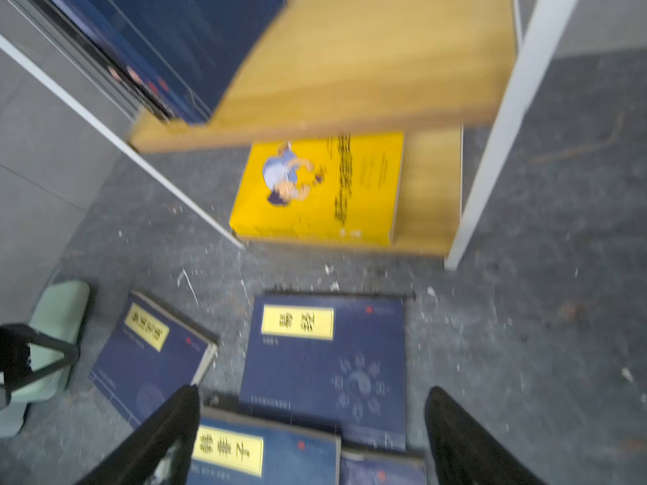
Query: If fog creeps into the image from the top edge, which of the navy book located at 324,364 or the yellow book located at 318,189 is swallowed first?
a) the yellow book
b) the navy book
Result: a) the yellow book
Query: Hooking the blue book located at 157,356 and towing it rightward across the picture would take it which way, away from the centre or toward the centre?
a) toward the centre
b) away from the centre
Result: a) toward the centre
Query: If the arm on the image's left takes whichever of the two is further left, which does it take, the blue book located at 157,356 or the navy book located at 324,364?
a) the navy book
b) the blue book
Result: b) the blue book
